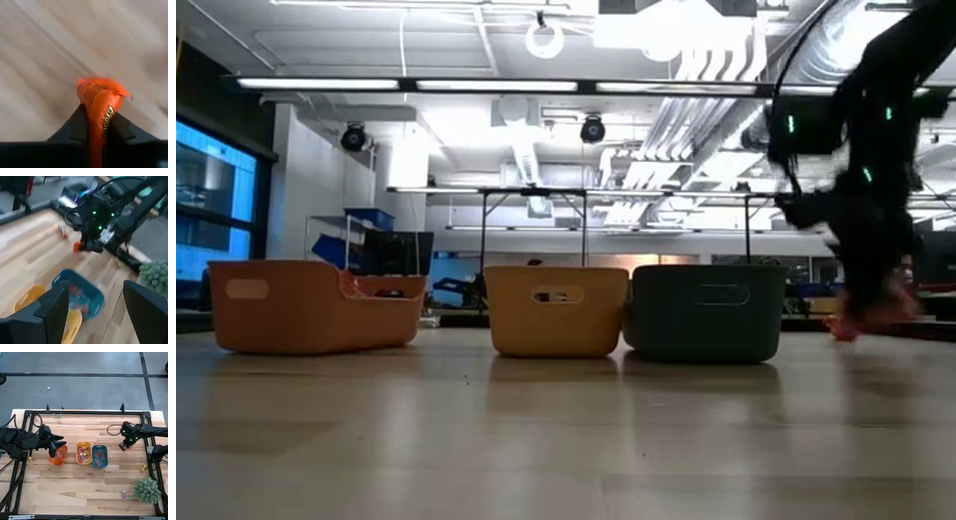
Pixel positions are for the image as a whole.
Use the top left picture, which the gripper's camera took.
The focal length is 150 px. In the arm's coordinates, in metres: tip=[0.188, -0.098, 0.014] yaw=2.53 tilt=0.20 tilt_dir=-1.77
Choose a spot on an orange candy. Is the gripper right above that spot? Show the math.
Orange candy: at (99, 106)
Spot straight below the gripper: (94, 110)
Offset right in the image ≈ 0.002 m
Offset up in the image ≈ 0.010 m
Image right, in the arm's axes = (cos(yaw), sin(yaw)) = (cos(2.53), sin(2.53)) = (-0.819, 0.574)
Image up, in the arm's axes = (-sin(yaw), cos(yaw)) = (-0.574, -0.819)
Move = offset right * image right + offset up * image up = 0.002 * (-0.819, 0.574) + 0.010 * (-0.574, -0.819) = (-0.007, -0.007) m
New position = tip + move = (0.188, -0.098) + (-0.007, -0.007) = (0.181, -0.105) m
Distance to move = sqrt((-0.007)^2 + (-0.007)^2) = 0.010 m
Lined up (within 0.02 m)? 0.010 < 0.02, so yes
